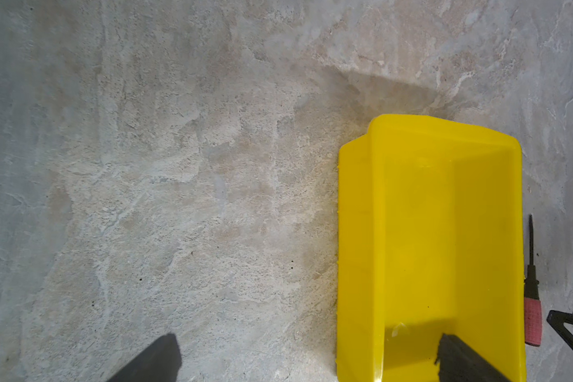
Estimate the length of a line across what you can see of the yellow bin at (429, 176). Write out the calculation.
Physical span ≈ 18.4 cm
Edges: (338, 269), (522, 266)
Span in pixels = √((522 - 338)² + (269 - 266)²) = 184 px
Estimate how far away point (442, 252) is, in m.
0.329
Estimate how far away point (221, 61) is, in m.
0.249
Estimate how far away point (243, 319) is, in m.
0.245
